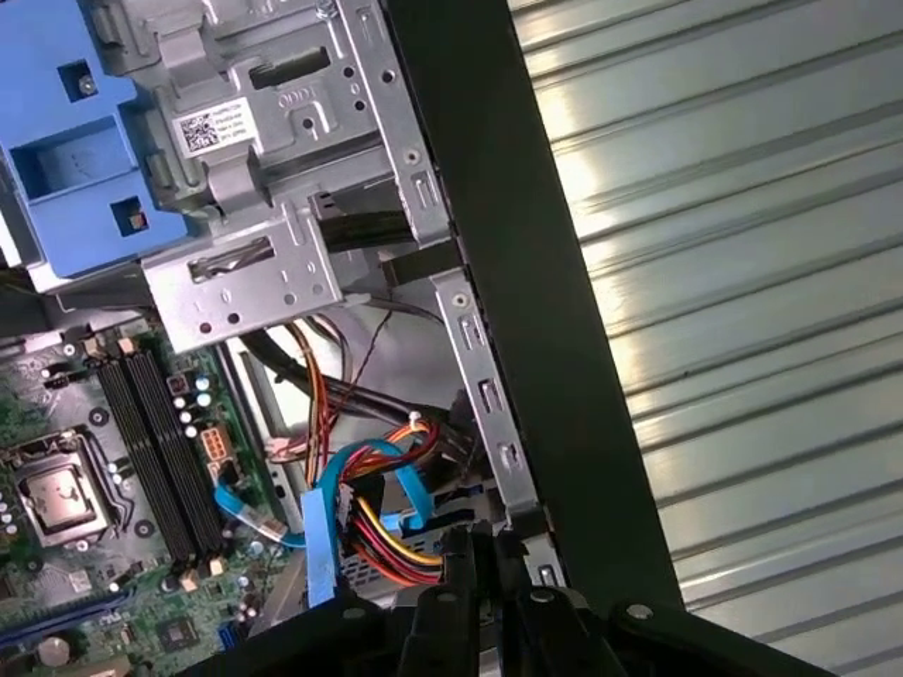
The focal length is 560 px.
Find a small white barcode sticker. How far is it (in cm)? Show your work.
Location: (215, 127)
Endpoints: (178, 139), (252, 117)
Span in the image = √((252 − 178)² + (139 − 117)²) = 77 px
True span ≈ 2.5 cm
Depth = focal length × true span / span in the image = 560 × 2.5 / 77 = 18.2 cm
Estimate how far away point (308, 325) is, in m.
0.33
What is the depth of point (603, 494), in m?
0.19
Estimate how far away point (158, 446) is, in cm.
33.8
